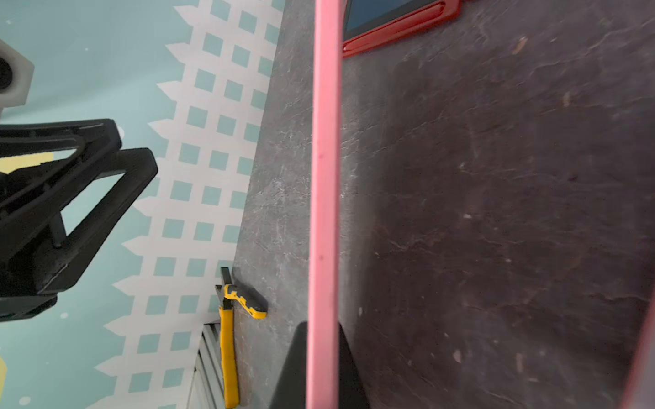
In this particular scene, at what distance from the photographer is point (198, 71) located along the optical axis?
1.631 ft

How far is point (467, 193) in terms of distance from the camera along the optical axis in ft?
0.57

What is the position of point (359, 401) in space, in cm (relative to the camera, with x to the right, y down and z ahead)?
(0.7, 3.8, 6.9)

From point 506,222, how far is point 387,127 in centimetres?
11.0

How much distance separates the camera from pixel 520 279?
0.15 meters

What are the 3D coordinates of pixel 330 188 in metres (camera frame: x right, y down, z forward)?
(0.001, -0.004, 0.069)

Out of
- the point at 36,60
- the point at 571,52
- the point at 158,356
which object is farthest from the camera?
the point at 158,356

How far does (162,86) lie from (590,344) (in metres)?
0.56

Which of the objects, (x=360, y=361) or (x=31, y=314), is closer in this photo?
(x=31, y=314)

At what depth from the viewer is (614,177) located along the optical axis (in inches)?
4.85

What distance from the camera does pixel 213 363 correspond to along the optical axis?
50.5 cm

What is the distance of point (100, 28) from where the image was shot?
418mm

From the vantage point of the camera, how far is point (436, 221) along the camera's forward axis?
0.622 feet

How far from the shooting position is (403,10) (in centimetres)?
23.2

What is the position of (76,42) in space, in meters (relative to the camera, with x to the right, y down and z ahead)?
(-0.356, -0.215, 0.407)

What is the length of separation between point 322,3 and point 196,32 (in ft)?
1.71

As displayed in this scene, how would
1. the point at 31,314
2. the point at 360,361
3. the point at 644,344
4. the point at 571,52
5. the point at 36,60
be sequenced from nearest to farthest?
the point at 644,344
the point at 571,52
the point at 31,314
the point at 360,361
the point at 36,60

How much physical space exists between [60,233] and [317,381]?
0.570ft

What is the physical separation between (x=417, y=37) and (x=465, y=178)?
4.34 inches

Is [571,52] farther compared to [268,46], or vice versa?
[268,46]

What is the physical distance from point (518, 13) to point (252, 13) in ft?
1.63

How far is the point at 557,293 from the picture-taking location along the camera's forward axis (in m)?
0.14

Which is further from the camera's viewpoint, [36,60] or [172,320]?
[172,320]
